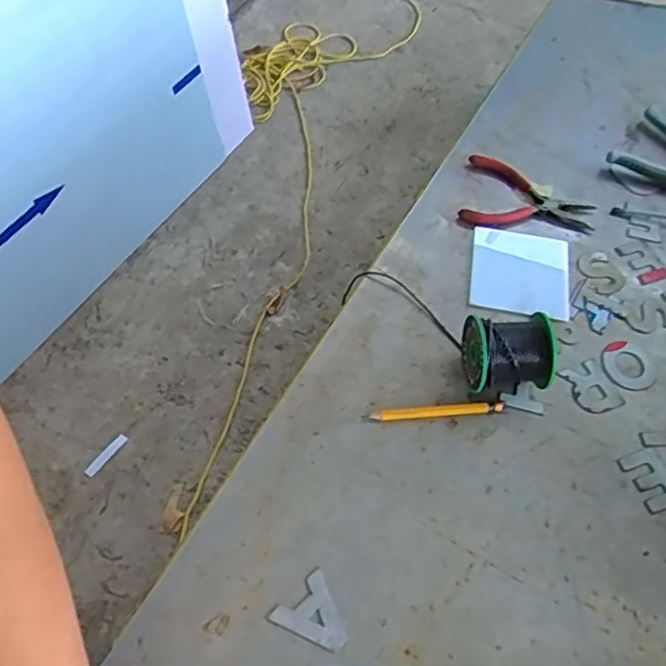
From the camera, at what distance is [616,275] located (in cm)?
73.1

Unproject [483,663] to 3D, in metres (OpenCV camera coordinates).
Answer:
(0.114, 0.251, 0.509)

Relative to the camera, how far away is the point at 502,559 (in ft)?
1.800

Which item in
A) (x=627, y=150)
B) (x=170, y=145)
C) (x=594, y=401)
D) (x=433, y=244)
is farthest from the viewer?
(x=170, y=145)

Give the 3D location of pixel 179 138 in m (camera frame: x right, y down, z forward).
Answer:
(-0.373, -0.474, 1.631)

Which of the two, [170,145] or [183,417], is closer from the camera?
[183,417]

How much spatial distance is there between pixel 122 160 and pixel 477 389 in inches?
47.14

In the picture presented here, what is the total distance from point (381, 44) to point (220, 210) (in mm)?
937

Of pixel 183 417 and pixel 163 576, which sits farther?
pixel 183 417

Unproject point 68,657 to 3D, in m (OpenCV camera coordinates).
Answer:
(-0.128, 0.158, 0.326)

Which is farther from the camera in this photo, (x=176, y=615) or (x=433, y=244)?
(x=433, y=244)

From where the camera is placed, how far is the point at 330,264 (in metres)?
1.662

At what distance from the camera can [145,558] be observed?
1.272 meters

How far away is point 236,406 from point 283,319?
236 millimetres

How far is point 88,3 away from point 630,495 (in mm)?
1332

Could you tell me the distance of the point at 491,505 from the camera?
0.576 meters

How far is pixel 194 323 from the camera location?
1547 millimetres

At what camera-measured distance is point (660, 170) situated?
2.748 ft

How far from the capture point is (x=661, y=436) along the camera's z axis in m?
0.625

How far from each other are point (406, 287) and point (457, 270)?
0.060 meters

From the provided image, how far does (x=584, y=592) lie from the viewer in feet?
1.785

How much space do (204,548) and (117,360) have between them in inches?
39.75

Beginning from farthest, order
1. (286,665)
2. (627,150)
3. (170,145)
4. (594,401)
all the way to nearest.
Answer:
(170,145) → (627,150) → (594,401) → (286,665)
